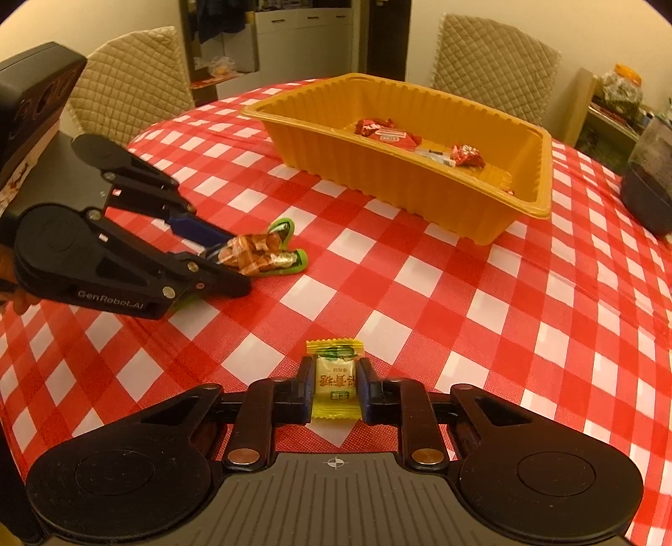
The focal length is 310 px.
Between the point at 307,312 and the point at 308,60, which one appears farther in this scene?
the point at 308,60

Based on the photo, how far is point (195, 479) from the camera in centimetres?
4.7

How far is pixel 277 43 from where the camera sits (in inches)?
71.92

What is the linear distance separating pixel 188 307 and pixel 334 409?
12.5cm

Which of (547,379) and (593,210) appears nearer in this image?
(547,379)

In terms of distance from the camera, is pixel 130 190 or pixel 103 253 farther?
pixel 130 190

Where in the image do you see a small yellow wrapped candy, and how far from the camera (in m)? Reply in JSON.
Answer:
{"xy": [335, 376], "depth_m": 0.139}

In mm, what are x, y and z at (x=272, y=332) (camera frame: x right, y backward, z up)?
(-39, -190, -25)

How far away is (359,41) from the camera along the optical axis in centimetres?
237.0

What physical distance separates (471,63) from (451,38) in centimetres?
11.5

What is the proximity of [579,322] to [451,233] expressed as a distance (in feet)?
0.428

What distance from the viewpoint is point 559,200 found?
29.0 cm

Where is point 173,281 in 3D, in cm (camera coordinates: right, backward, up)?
(-8.5, -14.9, 0.5)

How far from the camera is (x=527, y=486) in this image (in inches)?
1.67

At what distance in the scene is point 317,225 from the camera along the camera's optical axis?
0.250 meters

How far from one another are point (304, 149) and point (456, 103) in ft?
0.670

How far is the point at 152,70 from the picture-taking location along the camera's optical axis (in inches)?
26.71

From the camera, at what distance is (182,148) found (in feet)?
1.159
